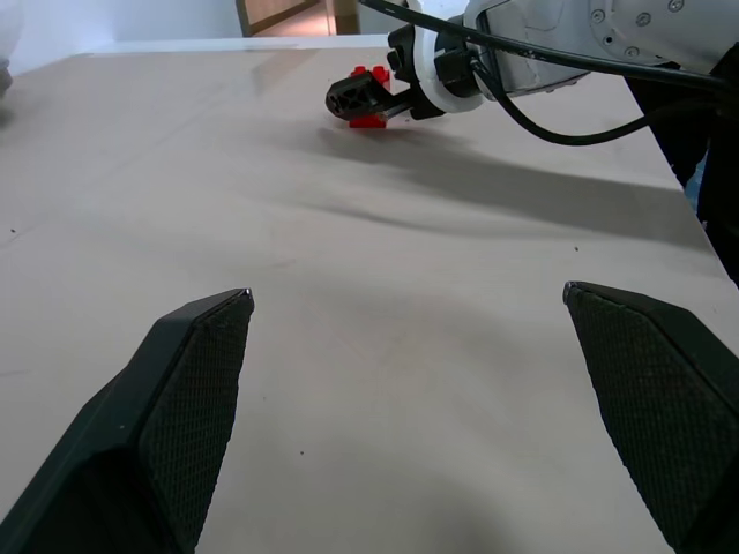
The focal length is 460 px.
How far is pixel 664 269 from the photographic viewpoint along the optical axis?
0.219 m

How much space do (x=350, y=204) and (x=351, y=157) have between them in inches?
2.79

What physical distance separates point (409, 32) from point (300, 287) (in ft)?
0.608

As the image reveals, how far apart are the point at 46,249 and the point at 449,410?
267mm

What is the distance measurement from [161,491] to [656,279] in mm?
226

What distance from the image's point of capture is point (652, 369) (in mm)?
72

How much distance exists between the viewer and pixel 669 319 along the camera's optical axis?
73 mm

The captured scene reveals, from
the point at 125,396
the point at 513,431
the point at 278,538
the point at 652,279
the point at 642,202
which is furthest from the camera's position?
the point at 642,202

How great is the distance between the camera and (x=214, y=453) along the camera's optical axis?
7.7 centimetres

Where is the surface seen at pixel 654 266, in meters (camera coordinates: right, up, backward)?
(0.140, 0.006, -0.221)

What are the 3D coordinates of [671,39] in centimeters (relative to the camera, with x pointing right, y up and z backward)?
(14.0, 11.1, -20.8)

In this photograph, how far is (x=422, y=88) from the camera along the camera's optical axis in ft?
0.963

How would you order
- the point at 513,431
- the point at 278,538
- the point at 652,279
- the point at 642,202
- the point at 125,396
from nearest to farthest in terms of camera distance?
the point at 125,396
the point at 278,538
the point at 513,431
the point at 652,279
the point at 642,202

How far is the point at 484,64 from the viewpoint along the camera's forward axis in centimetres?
25.5

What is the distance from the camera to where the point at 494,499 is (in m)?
0.137

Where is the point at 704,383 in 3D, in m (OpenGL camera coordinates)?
(0.046, -0.014, -0.062)

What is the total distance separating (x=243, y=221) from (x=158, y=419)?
0.786 ft

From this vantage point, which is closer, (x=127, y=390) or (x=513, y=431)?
(x=127, y=390)

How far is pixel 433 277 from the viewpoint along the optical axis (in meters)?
0.226

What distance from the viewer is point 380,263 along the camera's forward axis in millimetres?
240

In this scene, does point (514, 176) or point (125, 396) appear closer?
point (125, 396)

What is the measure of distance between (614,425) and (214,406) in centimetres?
7.2

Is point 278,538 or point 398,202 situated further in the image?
point 398,202
